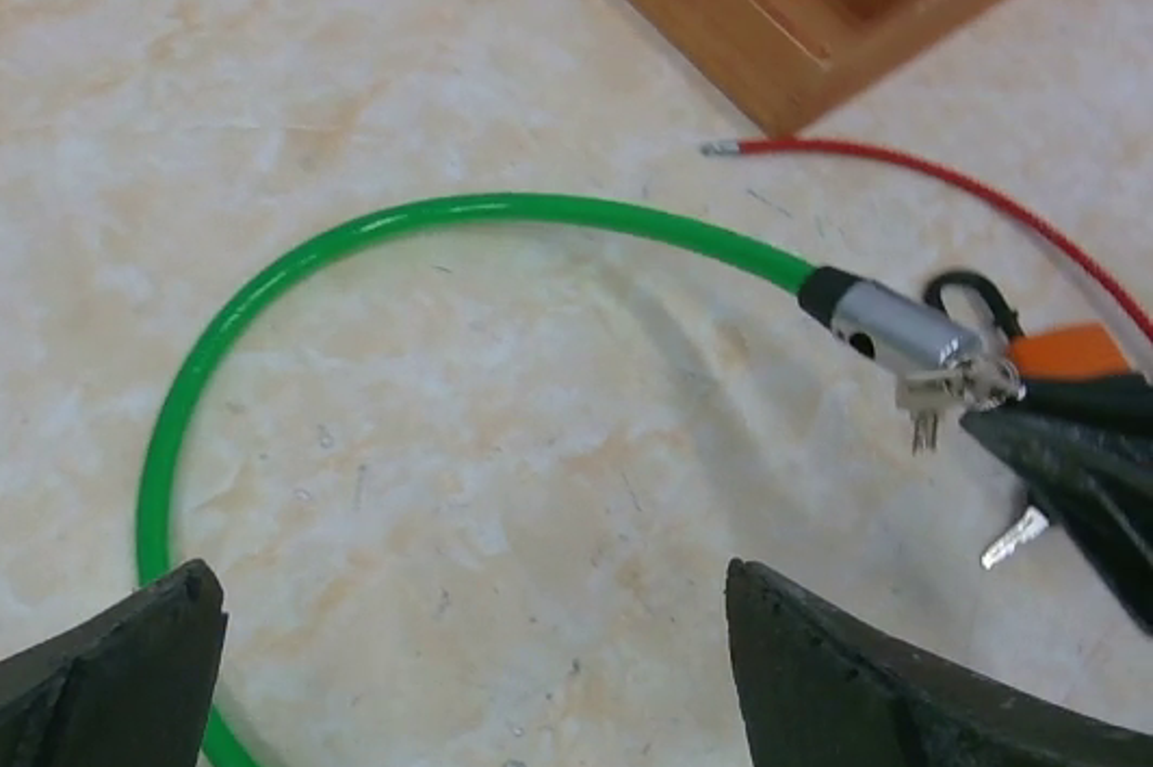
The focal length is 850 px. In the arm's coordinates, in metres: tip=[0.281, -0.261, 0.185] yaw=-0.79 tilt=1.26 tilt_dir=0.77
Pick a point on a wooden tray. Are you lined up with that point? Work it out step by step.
Wooden tray: pixel (794, 31)
Going straight down, the gripper lands at: (455, 707)
Error right in the picture: about 0.138 m
Error up in the picture: about 0.271 m
Picture right, in the arm's axes = (cos(yaw), sin(yaw)) = (cos(-0.79), sin(-0.79)) = (0.704, -0.710)
Picture up, in the arm's axes = (-sin(yaw), cos(yaw)) = (0.710, 0.704)
Move = error right * picture right + error up * picture up = 0.138 * (0.704, -0.710) + 0.271 * (0.710, 0.704) = (0.290, 0.093) m
Target = tip + move = (0.281, -0.261) + (0.290, 0.093) = (0.571, -0.168) m
Length of the move = sqrt(0.290^2 + 0.093^2) = 0.305 m
Lined up (within 0.02 m)? 0.305 >= 0.02, so no
